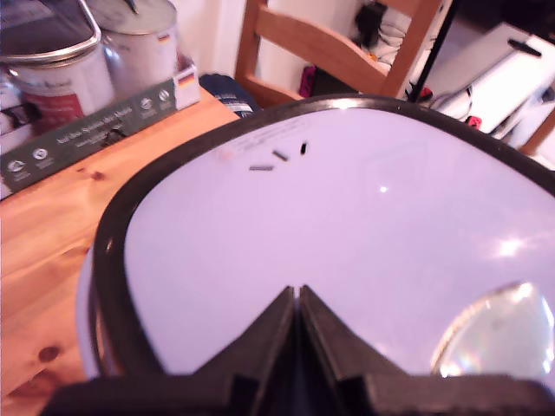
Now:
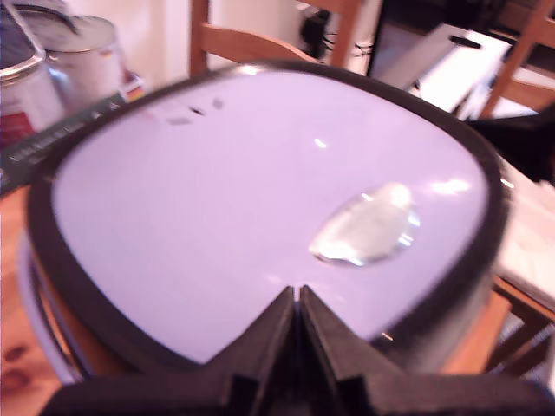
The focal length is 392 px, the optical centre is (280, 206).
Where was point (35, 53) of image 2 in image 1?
[94, 34]
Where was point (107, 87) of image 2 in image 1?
[160, 73]
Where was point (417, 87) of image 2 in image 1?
[469, 93]
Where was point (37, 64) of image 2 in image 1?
[93, 46]
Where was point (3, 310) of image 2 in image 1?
[37, 304]
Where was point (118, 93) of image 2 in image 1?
[170, 79]
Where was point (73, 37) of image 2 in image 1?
[130, 16]
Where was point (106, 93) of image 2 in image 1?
[158, 79]
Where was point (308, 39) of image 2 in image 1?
[362, 27]
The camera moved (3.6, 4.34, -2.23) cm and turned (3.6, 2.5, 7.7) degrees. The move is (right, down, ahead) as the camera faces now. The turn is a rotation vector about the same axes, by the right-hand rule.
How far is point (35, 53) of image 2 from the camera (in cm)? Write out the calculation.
Match in image 1: (94, 34)
Lens distortion: small
With the camera's turn undone = (94, 34) rotated by (-3.6, -2.5, -7.7) degrees = (57, 86)
Parallax in y = 86 − 53 = 33 px
Pixels from centre = 86 − 206 = -120 px
Depth = (focal length × move down − pixels from centre × move ahead) ÷ parallax = (392 × 4.34 − (-120) × (-2.23)) ÷ 33 = (1701.28 − 267.6) ÷ 33 = 1433.68 ÷ 33 = 43.4 cm
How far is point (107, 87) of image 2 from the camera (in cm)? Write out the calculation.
Match in image 1: (160, 73)
Lens distortion: small
With the camera's turn undone = (160, 73) rotated by (-3.6, -2.5, -7.7) degrees = (128, 116)
Parallax in y = 116 − 87 = 29 px
Pixels from centre = 116 − 206 = -90 px
Depth = (focal length × move down − pixels from centre × move ahead) ÷ parallax = (392 × 4.34 − (-90) × (-2.23)) ÷ 29 = (1701.28 − 200.7) ÷ 29 = 1500.58 ÷ 29 = 51.7 cm
